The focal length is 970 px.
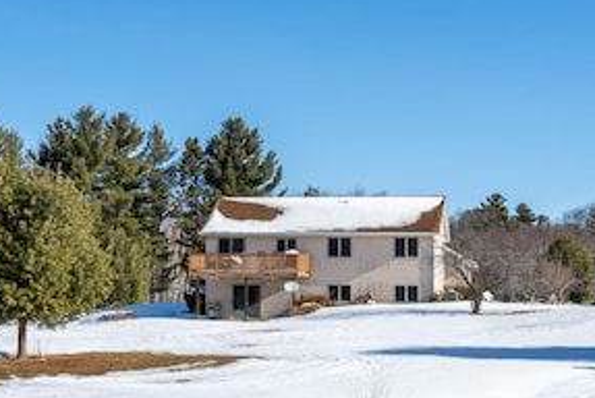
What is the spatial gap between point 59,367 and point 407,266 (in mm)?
28054

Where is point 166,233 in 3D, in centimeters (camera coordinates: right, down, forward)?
(-986, 259, 7321)

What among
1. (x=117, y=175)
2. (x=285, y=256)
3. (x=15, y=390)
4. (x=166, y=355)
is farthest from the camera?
(x=117, y=175)

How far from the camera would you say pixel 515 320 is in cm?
3692

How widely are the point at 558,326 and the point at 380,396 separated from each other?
59.6ft

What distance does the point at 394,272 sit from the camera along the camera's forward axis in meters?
50.0

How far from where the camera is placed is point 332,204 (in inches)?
2142

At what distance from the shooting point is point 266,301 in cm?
4906

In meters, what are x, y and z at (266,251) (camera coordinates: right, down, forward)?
(-1.63, 2.77, 50.75)

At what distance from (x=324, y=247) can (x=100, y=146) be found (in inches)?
642

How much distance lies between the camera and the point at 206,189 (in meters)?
67.4

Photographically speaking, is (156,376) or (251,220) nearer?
(156,376)

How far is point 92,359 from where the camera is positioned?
26.7 metres

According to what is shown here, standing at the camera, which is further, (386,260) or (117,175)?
(117,175)

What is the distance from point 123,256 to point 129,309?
3.98 m

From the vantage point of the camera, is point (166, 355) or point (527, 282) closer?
point (166, 355)

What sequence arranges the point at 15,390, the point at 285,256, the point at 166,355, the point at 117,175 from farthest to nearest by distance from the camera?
1. the point at 117,175
2. the point at 285,256
3. the point at 166,355
4. the point at 15,390

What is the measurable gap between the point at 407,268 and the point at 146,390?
3169cm

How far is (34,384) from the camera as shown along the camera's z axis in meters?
21.1

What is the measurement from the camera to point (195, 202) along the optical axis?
67.7 meters

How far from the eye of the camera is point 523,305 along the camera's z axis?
45.3m

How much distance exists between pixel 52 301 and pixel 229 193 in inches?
1445

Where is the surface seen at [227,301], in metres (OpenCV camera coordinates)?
(-3.60, 5.24, 49.44)
